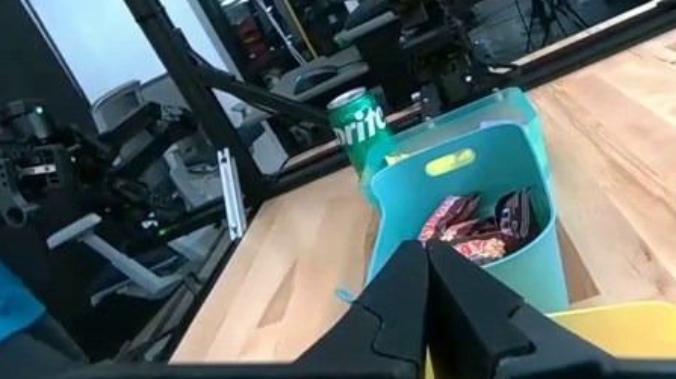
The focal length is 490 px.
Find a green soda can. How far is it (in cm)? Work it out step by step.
Position in the image: (359, 123)
Edge pixels: (342, 94), (373, 147)
Apparent size = √((373 − 342)² + (147 − 94)²) = 61 px
Actual size ≈ 7.8 cm
Depth = focal length × actual size ÷ apparent size = 490 × 7.8 ÷ 61 = 62.7 cm
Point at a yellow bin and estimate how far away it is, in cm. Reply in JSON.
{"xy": [651, 329], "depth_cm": 21.4}
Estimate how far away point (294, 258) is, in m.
0.57
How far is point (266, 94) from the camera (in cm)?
75.3
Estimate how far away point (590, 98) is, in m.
0.60
